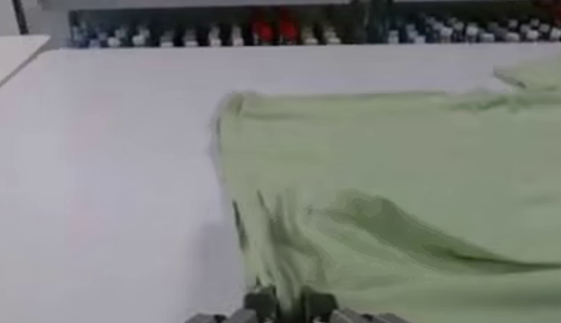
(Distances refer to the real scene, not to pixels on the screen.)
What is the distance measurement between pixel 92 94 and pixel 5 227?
23.4cm

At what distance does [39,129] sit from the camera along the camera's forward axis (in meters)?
0.439

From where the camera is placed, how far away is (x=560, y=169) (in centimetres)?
37.3

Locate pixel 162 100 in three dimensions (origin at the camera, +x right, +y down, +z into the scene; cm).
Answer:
(-12.3, -6.3, 50.4)

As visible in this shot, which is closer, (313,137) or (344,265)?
(344,265)

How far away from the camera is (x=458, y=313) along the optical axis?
0.838 ft

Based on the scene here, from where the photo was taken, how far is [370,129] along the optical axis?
0.431 metres

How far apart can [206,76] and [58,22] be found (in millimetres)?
1203

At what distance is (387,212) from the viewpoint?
294mm

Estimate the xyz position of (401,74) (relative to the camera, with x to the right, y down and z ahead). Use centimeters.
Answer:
(14.0, -10.0, 58.2)

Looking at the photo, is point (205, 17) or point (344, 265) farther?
point (205, 17)

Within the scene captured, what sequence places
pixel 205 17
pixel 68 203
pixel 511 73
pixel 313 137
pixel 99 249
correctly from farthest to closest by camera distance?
pixel 205 17 > pixel 511 73 > pixel 313 137 > pixel 68 203 > pixel 99 249

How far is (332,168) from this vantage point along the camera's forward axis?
1.216 ft

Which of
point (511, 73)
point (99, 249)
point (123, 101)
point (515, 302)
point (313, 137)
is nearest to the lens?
point (515, 302)

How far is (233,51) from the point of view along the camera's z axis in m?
0.649

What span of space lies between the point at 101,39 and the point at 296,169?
49.92 inches

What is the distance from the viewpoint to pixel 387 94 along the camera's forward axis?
0.501m

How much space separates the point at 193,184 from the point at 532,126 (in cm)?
30.2

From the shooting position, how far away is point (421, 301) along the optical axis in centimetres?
25.7

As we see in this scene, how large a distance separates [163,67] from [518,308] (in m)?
0.467

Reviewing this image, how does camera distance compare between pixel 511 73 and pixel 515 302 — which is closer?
pixel 515 302

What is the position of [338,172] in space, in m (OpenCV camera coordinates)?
(0.042, 0.009, 0.363)

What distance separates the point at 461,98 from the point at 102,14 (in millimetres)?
1401
